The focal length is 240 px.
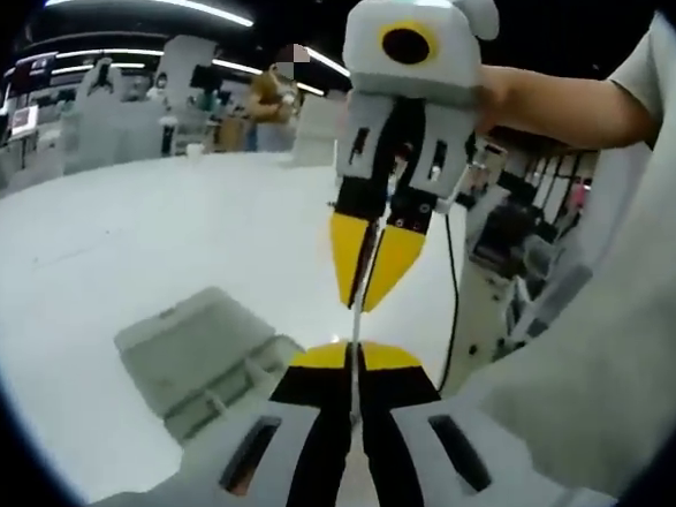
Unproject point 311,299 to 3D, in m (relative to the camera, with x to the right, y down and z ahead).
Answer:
(-0.041, 0.071, 0.376)

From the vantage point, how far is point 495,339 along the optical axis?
1538 millimetres

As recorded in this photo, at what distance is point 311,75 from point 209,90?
193.2cm

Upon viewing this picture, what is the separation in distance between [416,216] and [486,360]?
1.731 meters

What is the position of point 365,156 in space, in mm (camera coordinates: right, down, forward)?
(15, -54, 128)

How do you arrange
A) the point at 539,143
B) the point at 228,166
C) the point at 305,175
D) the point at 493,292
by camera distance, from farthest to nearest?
the point at 539,143, the point at 493,292, the point at 305,175, the point at 228,166

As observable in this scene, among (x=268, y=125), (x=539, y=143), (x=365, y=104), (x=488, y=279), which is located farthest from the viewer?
(x=539, y=143)

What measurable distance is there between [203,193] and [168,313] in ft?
1.577

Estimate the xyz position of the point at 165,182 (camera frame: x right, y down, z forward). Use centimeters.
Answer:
(-54.1, -20.7, 59.8)

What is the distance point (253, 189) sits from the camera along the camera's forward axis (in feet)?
2.367

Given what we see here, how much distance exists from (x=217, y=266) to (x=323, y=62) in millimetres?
4615

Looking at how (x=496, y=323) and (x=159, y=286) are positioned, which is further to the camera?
(x=496, y=323)

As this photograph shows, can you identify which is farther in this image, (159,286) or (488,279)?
(488,279)

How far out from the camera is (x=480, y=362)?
1318 millimetres

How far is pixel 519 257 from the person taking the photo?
214.7 cm

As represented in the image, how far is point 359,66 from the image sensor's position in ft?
0.342

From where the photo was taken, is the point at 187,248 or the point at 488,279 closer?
the point at 187,248

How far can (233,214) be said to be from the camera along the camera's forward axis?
544 mm

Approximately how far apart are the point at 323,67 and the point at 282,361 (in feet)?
15.842

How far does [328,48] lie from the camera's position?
3233 millimetres

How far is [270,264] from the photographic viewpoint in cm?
42.3

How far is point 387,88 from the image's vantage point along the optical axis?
0.390 feet

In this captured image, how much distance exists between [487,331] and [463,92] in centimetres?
202.6
